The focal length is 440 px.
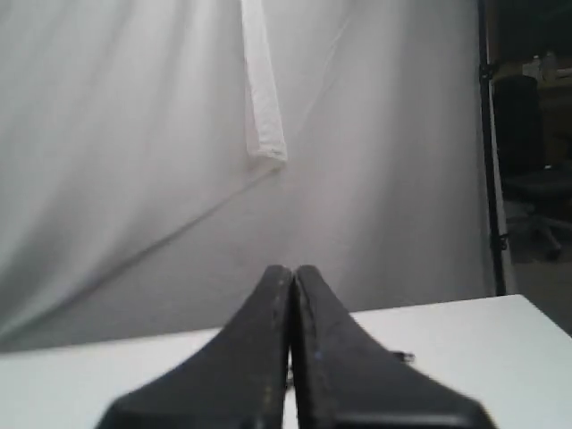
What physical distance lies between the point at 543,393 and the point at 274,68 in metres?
0.833

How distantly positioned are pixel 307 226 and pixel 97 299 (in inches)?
22.07

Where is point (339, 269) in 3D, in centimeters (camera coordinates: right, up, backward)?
(14.0, -19.0, -114.8)

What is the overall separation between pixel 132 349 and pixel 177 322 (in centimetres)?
44.9

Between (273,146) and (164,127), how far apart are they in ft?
0.863

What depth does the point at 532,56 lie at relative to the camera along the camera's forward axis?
3.080 m

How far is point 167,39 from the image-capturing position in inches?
40.35

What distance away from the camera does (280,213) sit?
1122 mm

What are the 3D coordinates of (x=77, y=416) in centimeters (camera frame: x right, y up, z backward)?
(-25.7, -27.1, -55.0)

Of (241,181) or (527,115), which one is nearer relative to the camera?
(241,181)

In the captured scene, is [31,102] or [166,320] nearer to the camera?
[31,102]

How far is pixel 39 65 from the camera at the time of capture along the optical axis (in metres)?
1.021

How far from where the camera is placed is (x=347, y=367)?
0.067 m

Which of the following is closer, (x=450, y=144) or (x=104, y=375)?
(x=104, y=375)

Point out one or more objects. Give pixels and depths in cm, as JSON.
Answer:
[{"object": "dark pole", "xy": [489, 153], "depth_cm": 109.1}, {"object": "office chair", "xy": [532, 192], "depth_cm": 280.8}]

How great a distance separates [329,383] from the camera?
61 millimetres

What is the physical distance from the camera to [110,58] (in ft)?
3.365

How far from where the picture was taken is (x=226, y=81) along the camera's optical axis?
41.25 inches
